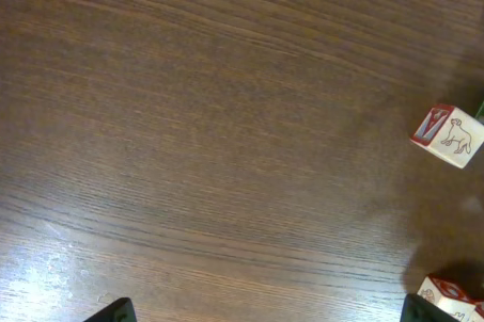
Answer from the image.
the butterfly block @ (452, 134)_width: 4 cm
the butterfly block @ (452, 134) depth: 22 cm
